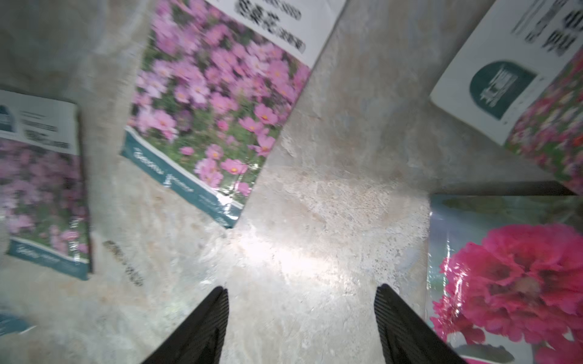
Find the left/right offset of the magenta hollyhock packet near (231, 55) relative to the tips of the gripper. left 4.6 cm
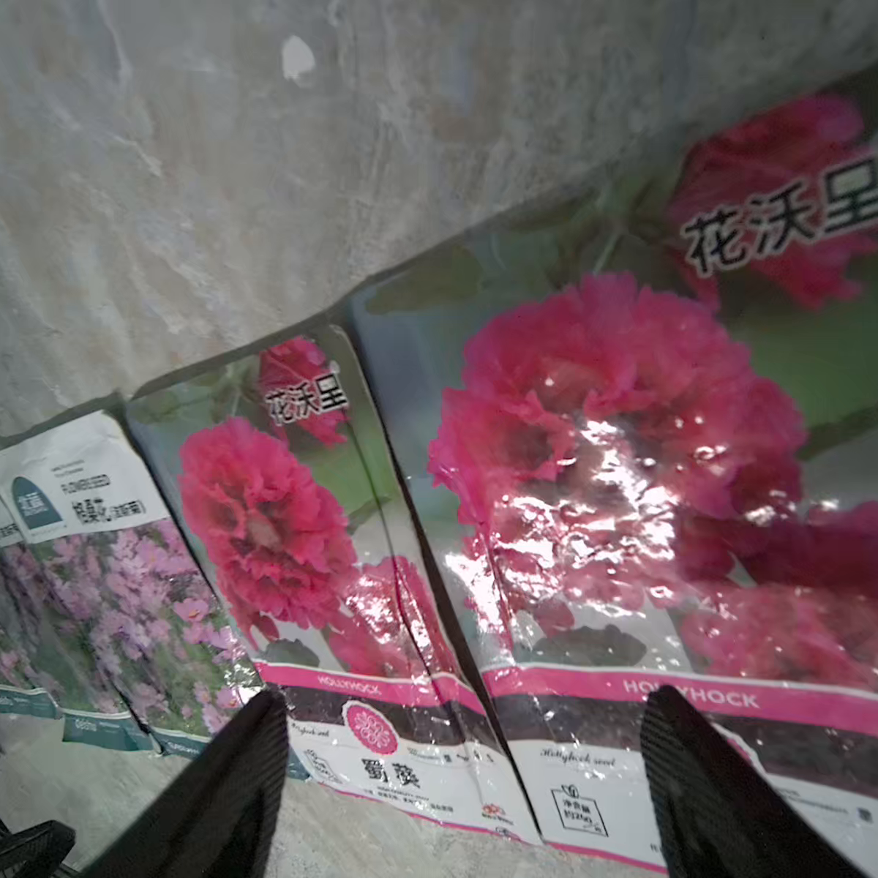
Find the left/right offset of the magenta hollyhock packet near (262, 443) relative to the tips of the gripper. left 6.0 cm
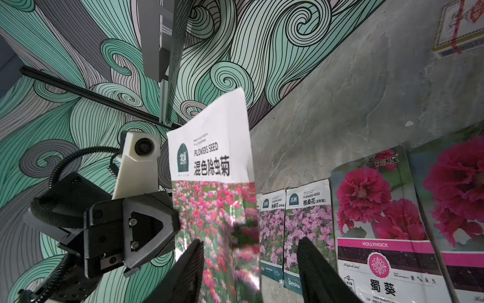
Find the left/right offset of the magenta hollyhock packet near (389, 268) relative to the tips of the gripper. right 15.9 cm
